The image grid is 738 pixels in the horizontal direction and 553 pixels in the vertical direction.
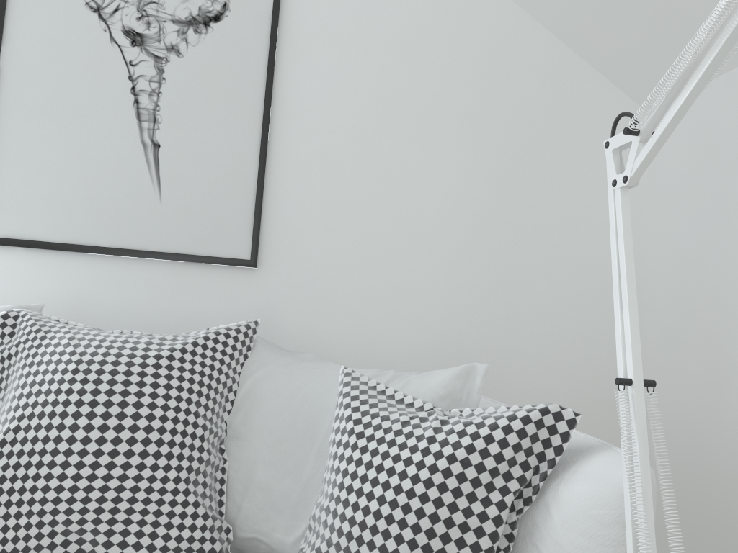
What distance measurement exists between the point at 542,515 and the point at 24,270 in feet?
4.62

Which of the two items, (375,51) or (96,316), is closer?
(96,316)

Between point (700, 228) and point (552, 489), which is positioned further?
point (700, 228)

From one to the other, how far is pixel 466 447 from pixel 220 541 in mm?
514

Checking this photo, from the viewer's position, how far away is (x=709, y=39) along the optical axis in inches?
17.9

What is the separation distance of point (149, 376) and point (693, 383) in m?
1.35

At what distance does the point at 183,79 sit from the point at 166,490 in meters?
1.11

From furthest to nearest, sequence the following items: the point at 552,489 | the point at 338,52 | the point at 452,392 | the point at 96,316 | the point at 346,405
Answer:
the point at 338,52
the point at 96,316
the point at 452,392
the point at 346,405
the point at 552,489

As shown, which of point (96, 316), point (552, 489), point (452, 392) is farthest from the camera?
point (96, 316)

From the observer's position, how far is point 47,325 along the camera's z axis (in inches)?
51.3

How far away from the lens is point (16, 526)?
1.05 metres

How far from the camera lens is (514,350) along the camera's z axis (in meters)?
1.86

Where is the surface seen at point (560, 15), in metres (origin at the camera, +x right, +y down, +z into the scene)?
(0.55, -0.76, 1.85)

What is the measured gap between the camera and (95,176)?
1.68 m

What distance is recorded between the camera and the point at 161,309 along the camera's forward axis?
5.58 feet

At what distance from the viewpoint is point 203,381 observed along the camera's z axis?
1.24 metres

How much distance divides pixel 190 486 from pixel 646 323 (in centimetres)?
139

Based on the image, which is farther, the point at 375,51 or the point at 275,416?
the point at 375,51

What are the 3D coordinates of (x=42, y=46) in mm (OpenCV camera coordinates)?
(-856, -605, 1678)

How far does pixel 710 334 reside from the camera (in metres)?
1.62

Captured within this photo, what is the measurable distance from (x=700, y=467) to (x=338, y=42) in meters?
1.49

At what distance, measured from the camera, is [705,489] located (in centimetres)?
159

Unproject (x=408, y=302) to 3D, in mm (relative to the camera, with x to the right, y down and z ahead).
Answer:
(112, 75, 1816)
